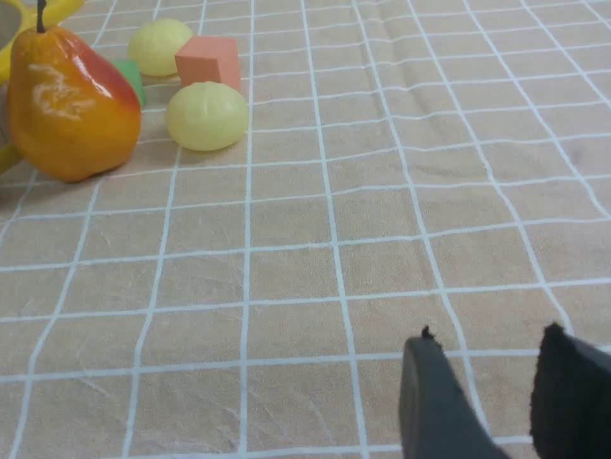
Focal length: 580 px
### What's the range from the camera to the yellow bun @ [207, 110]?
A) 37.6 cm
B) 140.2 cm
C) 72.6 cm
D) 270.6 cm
A)

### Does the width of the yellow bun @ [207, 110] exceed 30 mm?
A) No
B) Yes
B)

